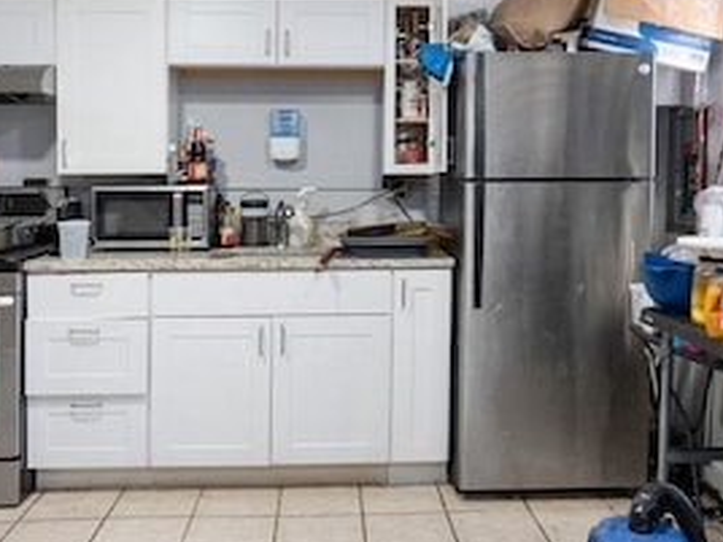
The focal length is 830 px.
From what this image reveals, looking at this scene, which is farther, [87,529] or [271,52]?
[271,52]

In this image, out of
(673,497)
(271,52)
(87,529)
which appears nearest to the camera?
(673,497)

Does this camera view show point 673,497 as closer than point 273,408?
Yes

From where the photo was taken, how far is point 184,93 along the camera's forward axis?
404cm

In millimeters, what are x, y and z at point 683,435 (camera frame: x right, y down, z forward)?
(1346, 681, 3497)

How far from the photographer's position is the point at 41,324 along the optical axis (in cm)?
342

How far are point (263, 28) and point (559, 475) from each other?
7.70ft

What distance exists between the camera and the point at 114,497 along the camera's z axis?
3.53m

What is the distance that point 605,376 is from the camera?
3.45 metres

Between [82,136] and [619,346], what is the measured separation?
8.24ft

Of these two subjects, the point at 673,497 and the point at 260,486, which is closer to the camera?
the point at 673,497

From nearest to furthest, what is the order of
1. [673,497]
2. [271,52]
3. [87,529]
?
[673,497], [87,529], [271,52]

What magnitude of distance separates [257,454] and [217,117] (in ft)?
5.32

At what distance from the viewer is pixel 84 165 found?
377 centimetres

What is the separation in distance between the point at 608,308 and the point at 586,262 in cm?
21

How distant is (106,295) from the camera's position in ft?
11.3

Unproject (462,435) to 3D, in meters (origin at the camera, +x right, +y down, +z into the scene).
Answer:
(0.42, 0.67, 3.47)

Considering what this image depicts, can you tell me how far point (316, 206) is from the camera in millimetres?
4090

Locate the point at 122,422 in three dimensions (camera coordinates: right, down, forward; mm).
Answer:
(-986, 620, 3505)

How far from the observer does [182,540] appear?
3.11 m

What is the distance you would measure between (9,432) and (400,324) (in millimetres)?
1636

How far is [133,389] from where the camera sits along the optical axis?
3476 mm

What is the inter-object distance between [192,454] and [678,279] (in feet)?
7.07
